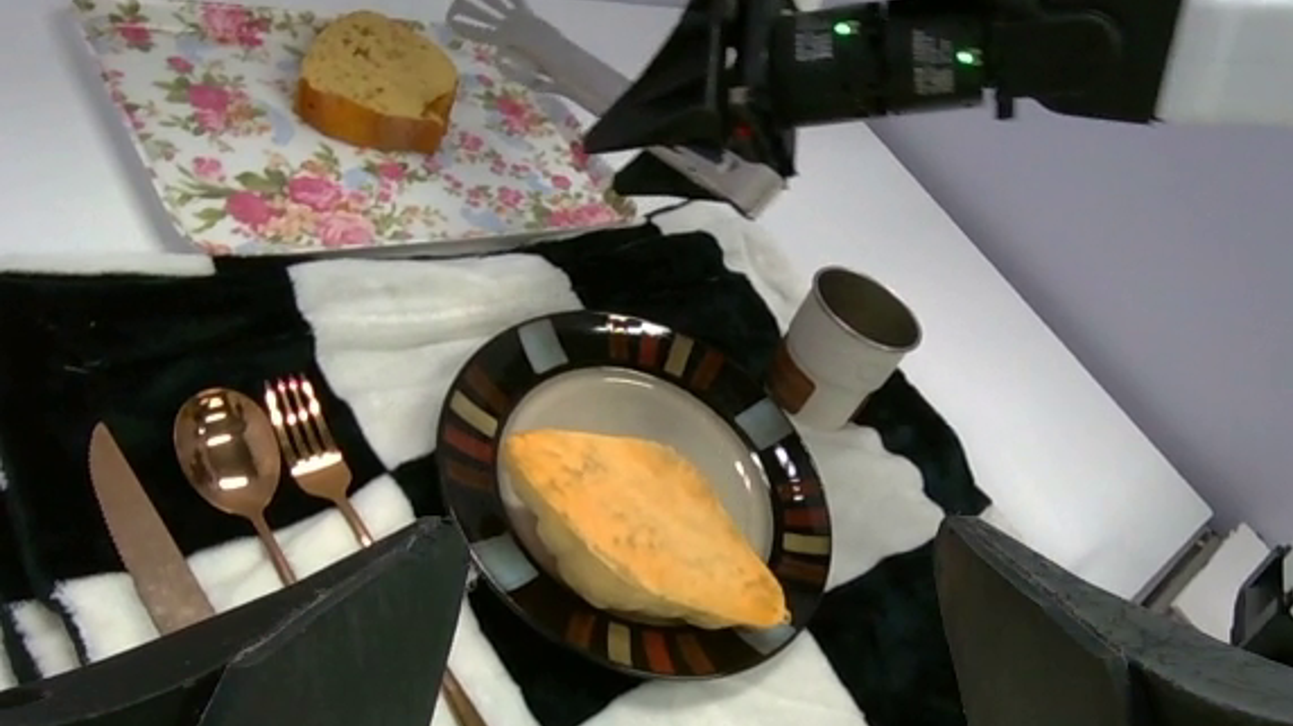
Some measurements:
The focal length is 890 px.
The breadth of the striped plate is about 21.9 centimeters.
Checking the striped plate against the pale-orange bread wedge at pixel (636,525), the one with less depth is the pale-orange bread wedge.
